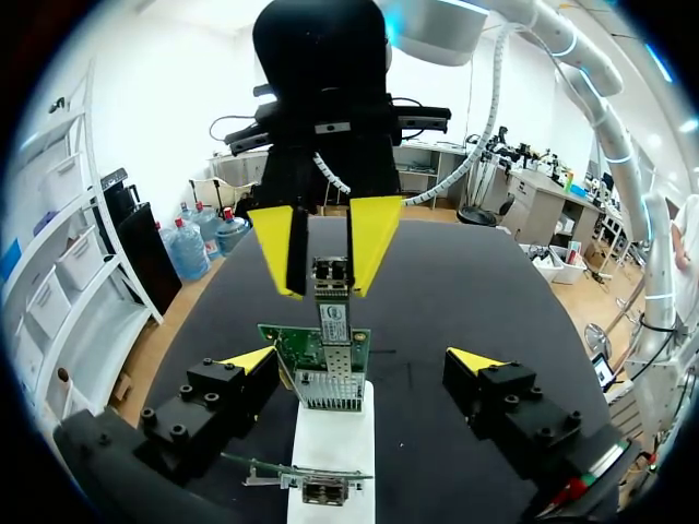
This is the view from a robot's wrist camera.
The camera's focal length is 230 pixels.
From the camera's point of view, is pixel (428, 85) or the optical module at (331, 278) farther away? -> pixel (428, 85)
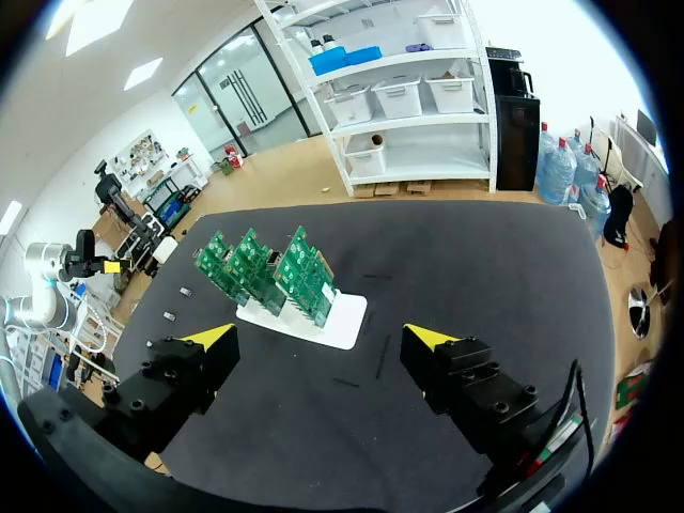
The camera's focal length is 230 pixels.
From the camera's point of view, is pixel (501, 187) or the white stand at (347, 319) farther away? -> pixel (501, 187)
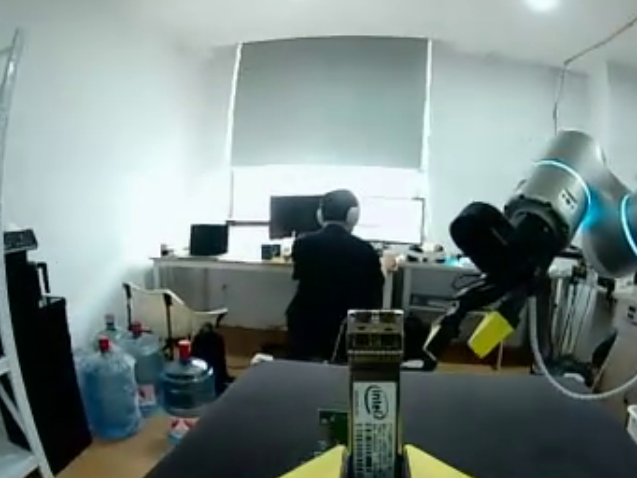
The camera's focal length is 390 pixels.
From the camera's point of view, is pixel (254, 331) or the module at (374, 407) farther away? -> pixel (254, 331)
